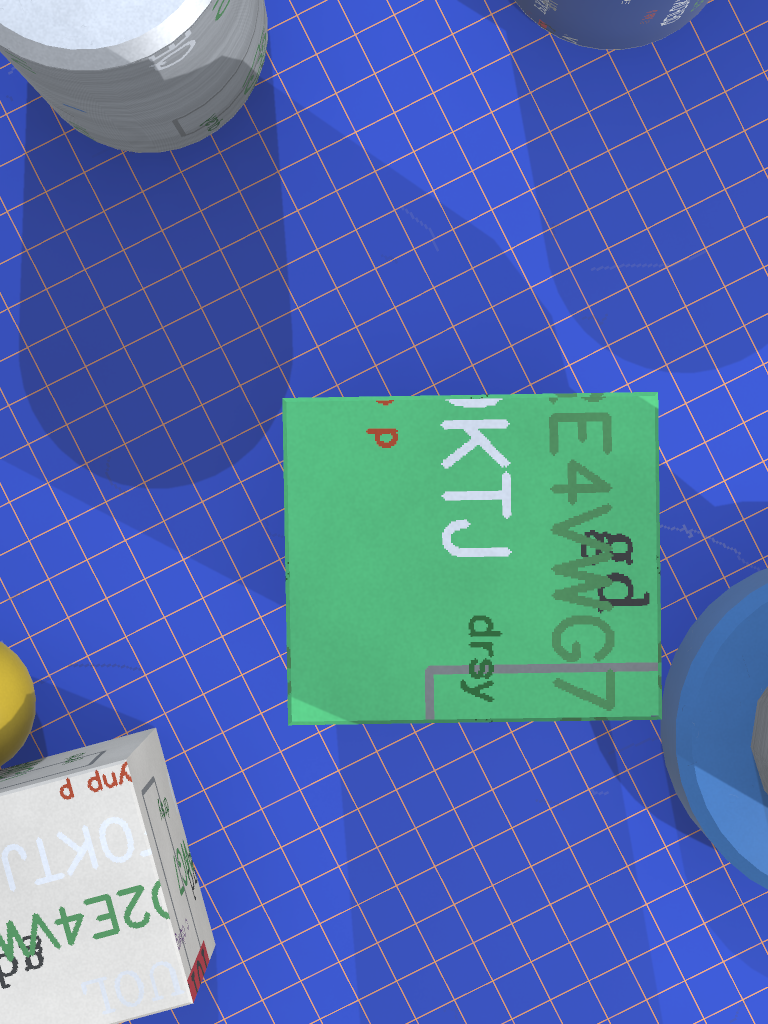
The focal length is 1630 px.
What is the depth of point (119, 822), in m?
0.45
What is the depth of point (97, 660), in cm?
50.7
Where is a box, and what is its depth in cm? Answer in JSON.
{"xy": [472, 558], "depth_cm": 31.2}
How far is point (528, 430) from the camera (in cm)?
31.2
